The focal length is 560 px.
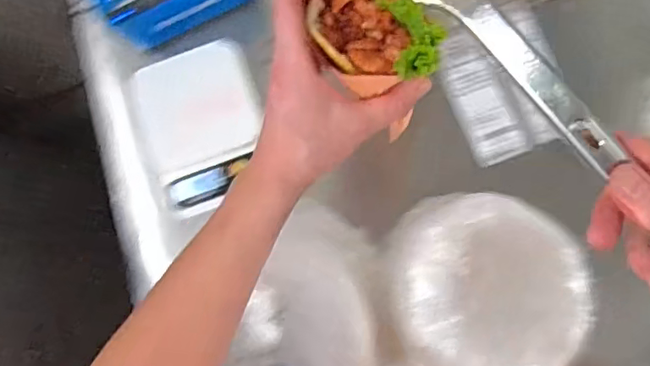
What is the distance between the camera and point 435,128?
2.349ft

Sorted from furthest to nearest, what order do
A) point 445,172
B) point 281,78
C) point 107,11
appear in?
point 445,172 > point 107,11 > point 281,78

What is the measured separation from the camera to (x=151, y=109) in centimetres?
71.8

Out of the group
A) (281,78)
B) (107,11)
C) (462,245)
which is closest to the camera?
(281,78)

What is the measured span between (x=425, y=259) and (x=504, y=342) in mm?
101

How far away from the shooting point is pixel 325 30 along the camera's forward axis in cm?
38.9

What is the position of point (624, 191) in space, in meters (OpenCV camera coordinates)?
(0.159, 0.004, 0.291)

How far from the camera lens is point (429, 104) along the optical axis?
71.0 centimetres

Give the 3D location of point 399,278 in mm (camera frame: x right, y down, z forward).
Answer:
(74, 89, 552)

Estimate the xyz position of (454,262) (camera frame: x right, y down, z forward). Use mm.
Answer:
(125, 73, 540)

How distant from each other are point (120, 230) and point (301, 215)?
0.28 meters

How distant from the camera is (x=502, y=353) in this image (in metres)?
0.52

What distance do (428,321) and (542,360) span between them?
0.10m

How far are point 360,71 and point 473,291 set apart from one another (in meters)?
0.26

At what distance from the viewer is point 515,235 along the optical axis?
0.53 m

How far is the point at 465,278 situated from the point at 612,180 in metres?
0.26

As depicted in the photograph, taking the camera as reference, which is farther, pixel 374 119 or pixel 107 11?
pixel 107 11

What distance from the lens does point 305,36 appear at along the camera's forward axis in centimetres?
37.2

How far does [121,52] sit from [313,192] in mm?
290

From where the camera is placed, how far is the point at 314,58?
0.38 meters

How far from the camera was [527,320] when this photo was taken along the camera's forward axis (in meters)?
0.52

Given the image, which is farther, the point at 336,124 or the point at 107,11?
the point at 107,11

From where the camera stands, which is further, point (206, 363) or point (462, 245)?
point (462, 245)
